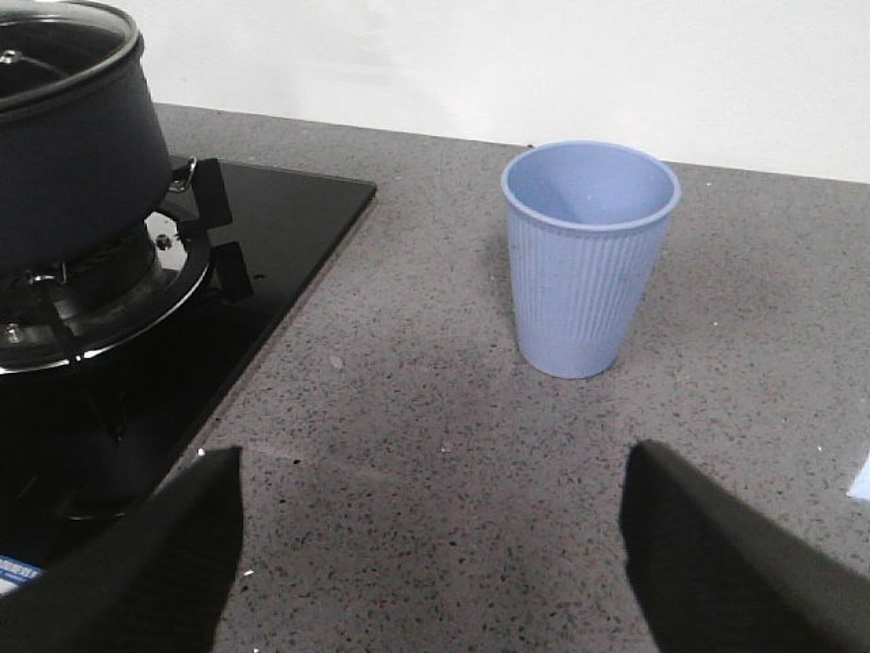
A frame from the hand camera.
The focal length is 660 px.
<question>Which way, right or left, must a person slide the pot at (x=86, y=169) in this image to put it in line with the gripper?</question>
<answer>right</answer>
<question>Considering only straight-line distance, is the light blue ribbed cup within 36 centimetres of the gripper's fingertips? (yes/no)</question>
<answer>yes</answer>
